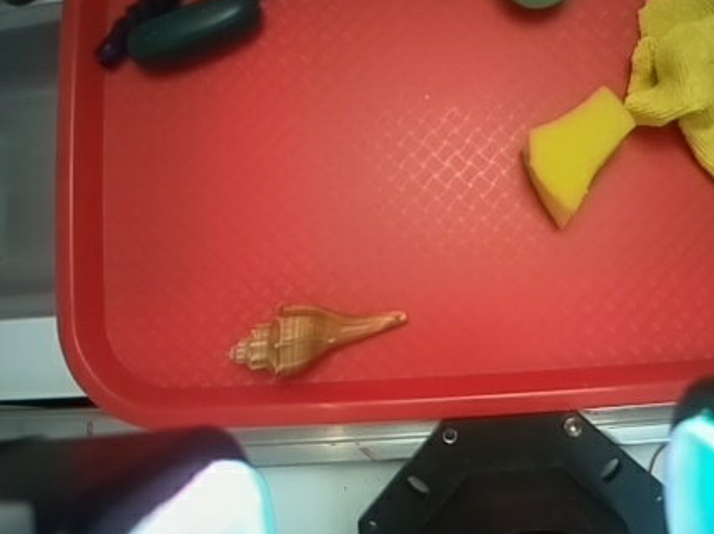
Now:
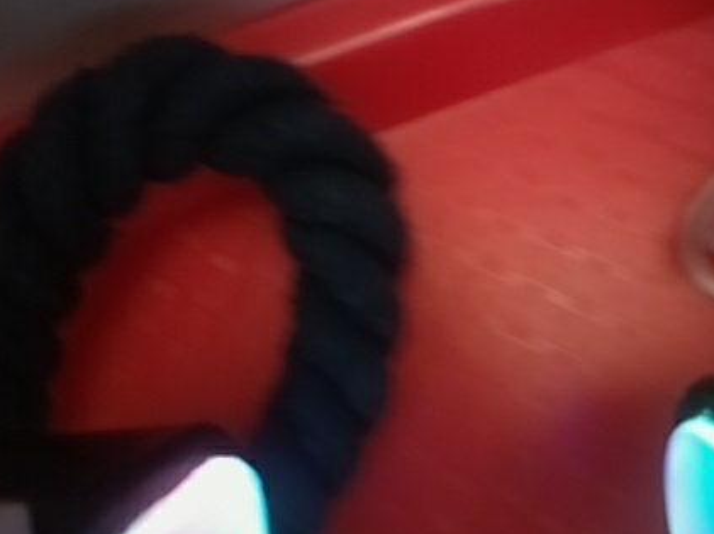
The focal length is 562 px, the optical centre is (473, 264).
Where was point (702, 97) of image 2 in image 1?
out of view
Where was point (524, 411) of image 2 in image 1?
out of view
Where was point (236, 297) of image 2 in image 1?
out of view
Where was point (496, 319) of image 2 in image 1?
out of view
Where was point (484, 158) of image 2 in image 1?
out of view
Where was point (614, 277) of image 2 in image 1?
out of view
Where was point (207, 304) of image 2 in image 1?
out of view
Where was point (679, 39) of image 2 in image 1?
out of view
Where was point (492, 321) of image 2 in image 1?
out of view
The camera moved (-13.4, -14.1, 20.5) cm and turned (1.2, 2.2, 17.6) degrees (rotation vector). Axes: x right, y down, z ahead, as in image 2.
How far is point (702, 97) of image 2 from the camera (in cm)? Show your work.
In image 1: out of view, so can't triangulate
Estimated depth ≈ 9.7 cm
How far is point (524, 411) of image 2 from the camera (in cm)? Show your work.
In image 1: out of view, so can't triangulate
Estimated depth ≈ 8.9 cm
